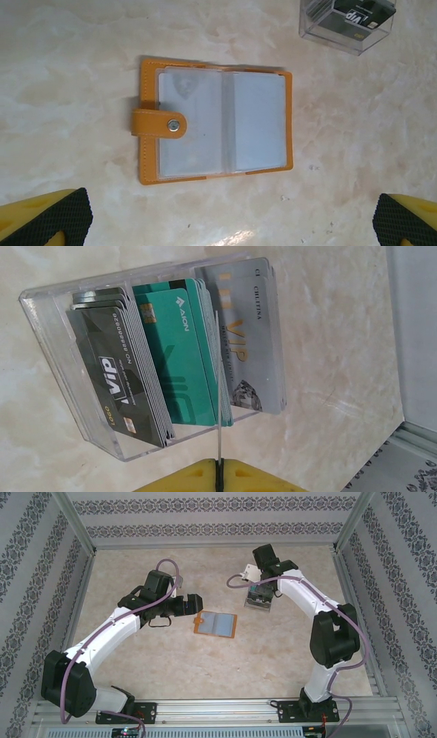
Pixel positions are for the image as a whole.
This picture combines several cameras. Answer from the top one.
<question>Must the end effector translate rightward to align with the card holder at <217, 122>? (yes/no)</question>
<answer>No.</answer>
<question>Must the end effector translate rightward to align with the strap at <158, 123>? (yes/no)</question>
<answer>No.</answer>
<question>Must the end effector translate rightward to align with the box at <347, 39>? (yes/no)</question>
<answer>Yes.</answer>
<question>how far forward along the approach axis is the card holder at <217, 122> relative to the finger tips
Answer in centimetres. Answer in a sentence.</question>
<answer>Depth-wise, along the approach, the card holder at <217, 122> lies in front of the fingers by 15.9 cm.</answer>
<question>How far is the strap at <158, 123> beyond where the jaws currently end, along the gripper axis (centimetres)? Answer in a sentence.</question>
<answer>Looking down the gripper's axis, the fingertips are behind the strap at <158, 123> by 12.8 cm.</answer>
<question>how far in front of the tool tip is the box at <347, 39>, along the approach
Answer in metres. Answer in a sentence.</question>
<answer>In the gripper's forward direction, the gap from the tips to the box at <347, 39> measures 0.294 m.</answer>
